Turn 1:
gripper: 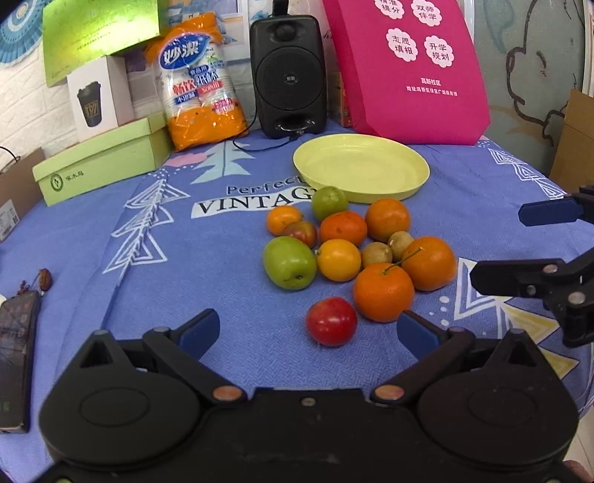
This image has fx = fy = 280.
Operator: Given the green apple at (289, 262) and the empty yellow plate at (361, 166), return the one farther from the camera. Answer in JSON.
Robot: {"value": "empty yellow plate"}
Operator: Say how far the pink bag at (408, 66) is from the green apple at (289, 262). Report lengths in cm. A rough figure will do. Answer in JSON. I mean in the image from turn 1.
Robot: {"value_cm": 42}
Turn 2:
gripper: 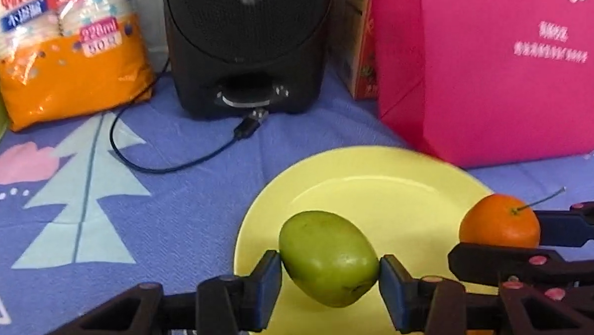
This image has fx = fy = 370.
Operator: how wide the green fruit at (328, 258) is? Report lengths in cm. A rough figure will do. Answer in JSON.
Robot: {"value_cm": 4}
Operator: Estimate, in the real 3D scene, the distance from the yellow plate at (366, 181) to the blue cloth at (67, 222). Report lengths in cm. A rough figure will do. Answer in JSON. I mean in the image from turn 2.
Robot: {"value_cm": 21}
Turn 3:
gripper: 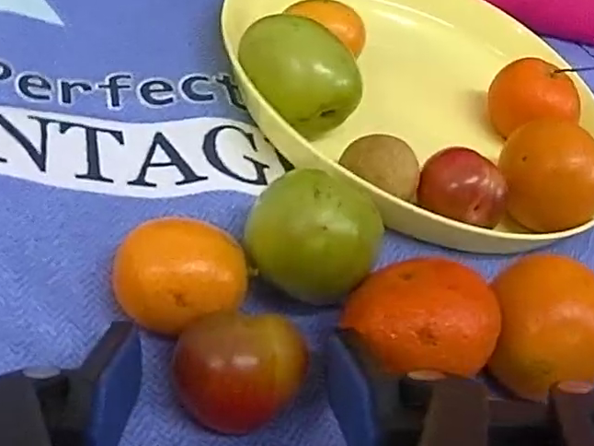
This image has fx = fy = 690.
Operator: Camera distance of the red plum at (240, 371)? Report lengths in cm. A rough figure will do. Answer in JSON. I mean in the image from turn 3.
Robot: {"value_cm": 15}
